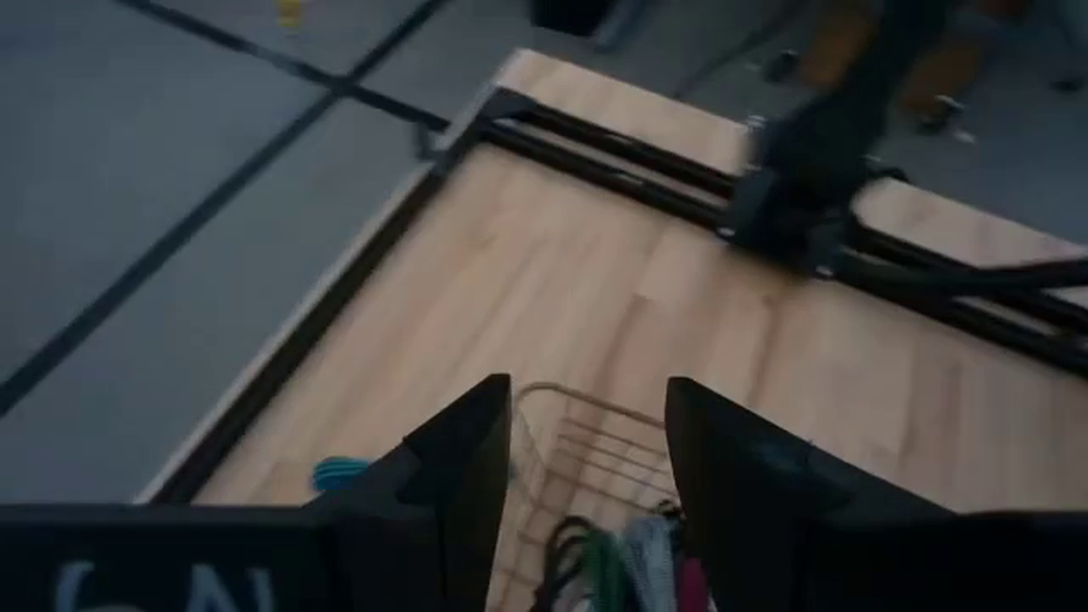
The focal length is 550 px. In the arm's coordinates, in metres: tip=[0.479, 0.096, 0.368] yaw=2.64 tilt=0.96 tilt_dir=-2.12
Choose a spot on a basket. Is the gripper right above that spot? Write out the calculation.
Basket: pixel (590, 470)
Where the gripper would land: below the image
Offset right in the image ≈ 0.048 m
Offset up in the image ≈ 0.113 m
Image right, in the arm's axes = (cos(yaw), sin(yaw)) = (cos(2.64), sin(2.64)) = (-0.877, 0.481)
Image up, in the arm's axes = (-sin(yaw), cos(yaw)) = (-0.481, -0.877)
Move = offset right × image right + offset up × image up = 0.048 × (-0.877, 0.481) + 0.113 × (-0.481, -0.877) = (-0.096, -0.076) m
Target = tip + move = (0.479, 0.096) + (-0.096, -0.076) = (0.383, 0.020) m
Distance to move = √((-0.096)² + (-0.076)²) = 0.122 m
Lined up (within 0.02 m)? 0.122 ≥ 0.02, so no
